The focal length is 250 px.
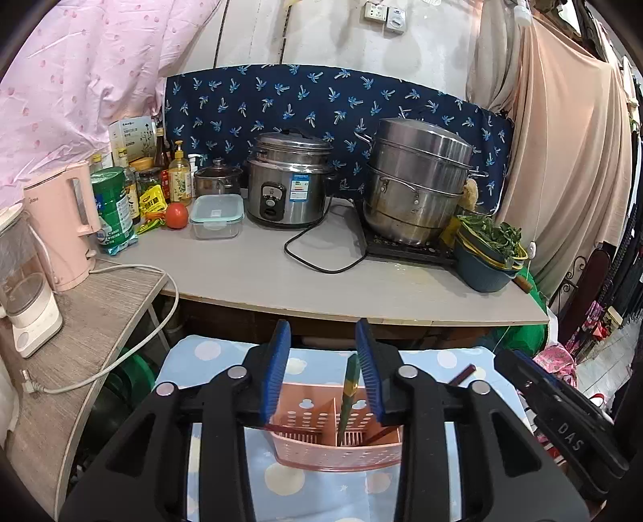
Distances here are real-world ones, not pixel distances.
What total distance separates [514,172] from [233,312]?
110.0 cm

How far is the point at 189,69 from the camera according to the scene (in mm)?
702

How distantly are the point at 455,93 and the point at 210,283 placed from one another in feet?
3.843

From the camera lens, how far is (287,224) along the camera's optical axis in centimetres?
68.8

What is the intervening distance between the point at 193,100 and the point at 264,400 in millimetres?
1054

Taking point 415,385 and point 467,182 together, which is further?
point 467,182

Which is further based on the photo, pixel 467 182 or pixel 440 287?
pixel 467 182

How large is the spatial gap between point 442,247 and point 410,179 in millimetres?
256

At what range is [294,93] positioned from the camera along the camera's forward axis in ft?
2.375

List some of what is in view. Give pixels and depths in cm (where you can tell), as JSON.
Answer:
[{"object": "blue dotted cloth", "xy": [209, 353], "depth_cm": 37.7}, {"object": "blender", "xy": [24, 281]}, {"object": "pink perforated utensil basket", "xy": [338, 454], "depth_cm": 18.1}, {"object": "pink kettle", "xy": [64, 225]}, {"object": "green chopstick", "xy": [348, 398]}, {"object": "rice cooker", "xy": [287, 181], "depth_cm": 61.8}]

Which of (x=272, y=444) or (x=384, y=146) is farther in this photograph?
(x=384, y=146)

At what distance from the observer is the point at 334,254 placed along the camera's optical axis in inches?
24.97

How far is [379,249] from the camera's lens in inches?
24.64

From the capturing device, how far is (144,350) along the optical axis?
0.498m

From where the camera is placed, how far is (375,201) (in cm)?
63.7

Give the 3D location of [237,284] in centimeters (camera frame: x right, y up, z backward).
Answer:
(-17.4, -4.9, -48.5)

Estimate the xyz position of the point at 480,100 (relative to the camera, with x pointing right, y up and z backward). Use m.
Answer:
(0.682, 0.690, -0.736)

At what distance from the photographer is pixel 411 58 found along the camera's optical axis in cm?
71.4
